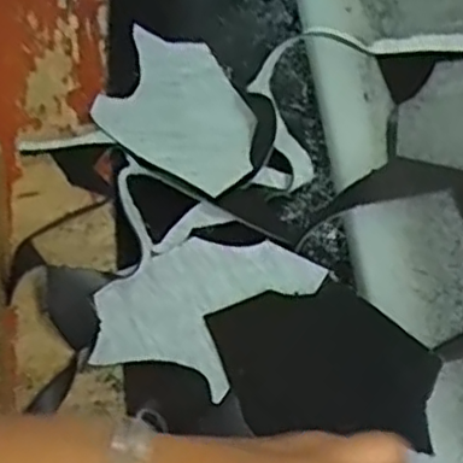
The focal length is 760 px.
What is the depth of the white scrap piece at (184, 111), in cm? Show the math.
Opposite edges: (100, 95), (247, 174)
True size ~ 10.8 cm
Size in pixels = sqrt((247 - 100)**2 + (174 - 95)**2) = 167 px
Distance = focal length * true size / size in pixels = 760 * 10.8 / 167 = 49.1 cm
